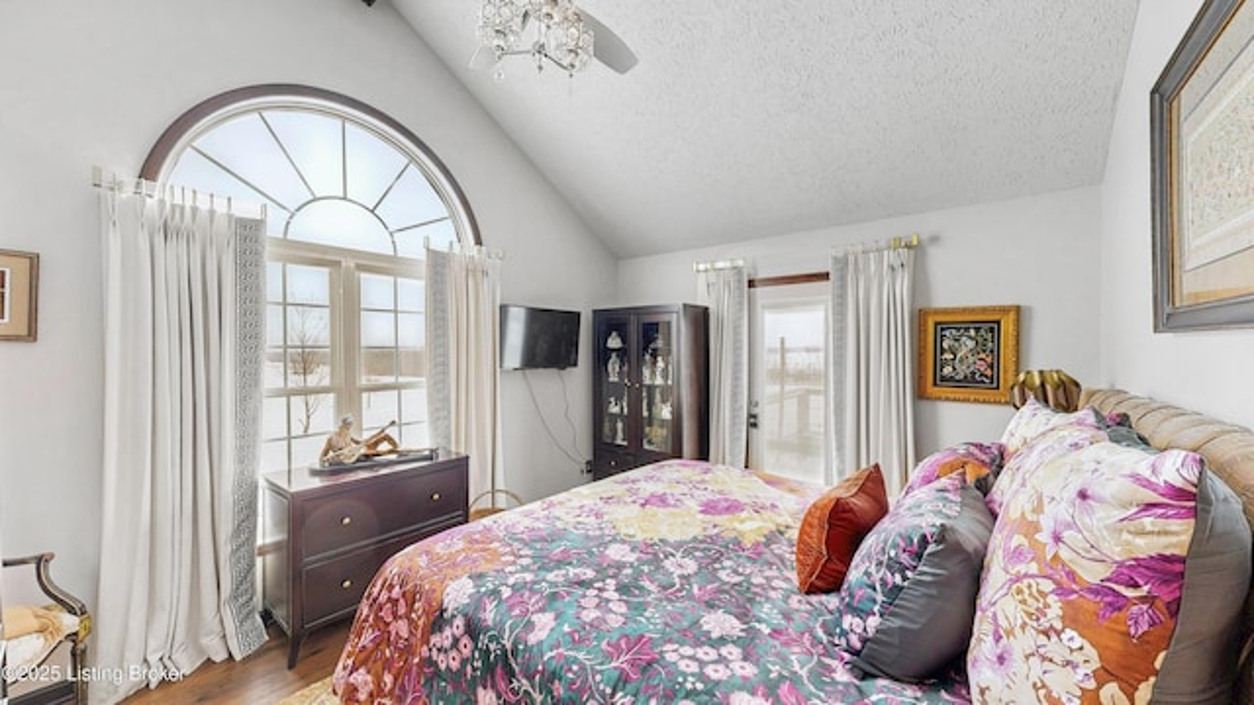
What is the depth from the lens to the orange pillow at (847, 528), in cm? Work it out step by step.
Opposite edges: (879, 464), (800, 591)
Physical span across the view ≈ 42.0 cm
Span in the image = sqrt((879 - 800)^2 + (591 - 464)^2) = 150 px
Focal length ≈ 490 px
Distance from the camera = focal length * physical span / span in the image = 490 * 42.0 / 150 = 137.2 cm
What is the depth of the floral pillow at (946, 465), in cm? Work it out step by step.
Opposite edges: (914, 468), (1001, 467)
Physical span across the view ≈ 26.8 cm
Span in the image = sqrt((1001 - 914)^2 + (468 - 467)^2) = 87 px
Distance from the camera = focal length * physical span / span in the image = 490 * 26.8 / 87 = 150.9 cm
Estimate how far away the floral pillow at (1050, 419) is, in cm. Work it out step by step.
Opposite edges: (999, 443), (1090, 408)
Physical span across the view ≈ 28.8 cm
Span in the image = sqrt((1090 - 999)^2 + (443 - 408)^2) = 97 px
Distance from the camera = focal length * physical span / span in the image = 490 * 28.8 / 97 = 145.5 cm
